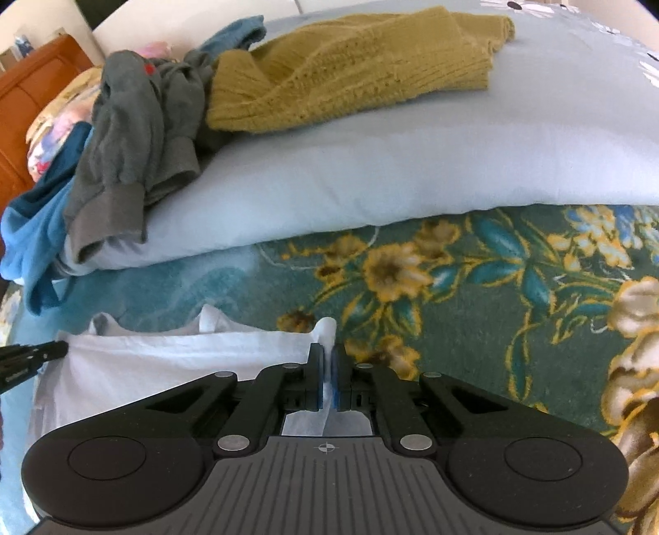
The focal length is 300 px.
Q1. How far away does the spot at pixel x=412, y=165 sit from the point where this was shot?
A1. 175 mm.

Q2. The mustard knit sweater at pixel x=350, y=70 to the spot at pixel x=412, y=165, how far?
A2. 105 mm.

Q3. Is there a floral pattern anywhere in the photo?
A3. Yes, there are flowers on the green fabric.

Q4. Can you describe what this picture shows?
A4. A black gripper pinches a white cloth over a green and blue floral surface, with a pale blue bundle behind it topped by mustard, grey and blue clothes.

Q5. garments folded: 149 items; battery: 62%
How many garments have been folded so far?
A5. 149 items

Q6. distance camera the mustard knit sweater at pixel x=350, y=70
A6. 202 mm.

Q7. What's the distance from my viewpoint to the point at x=323, y=62?
A7. 214 mm.

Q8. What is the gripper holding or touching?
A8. A white piece of cloth

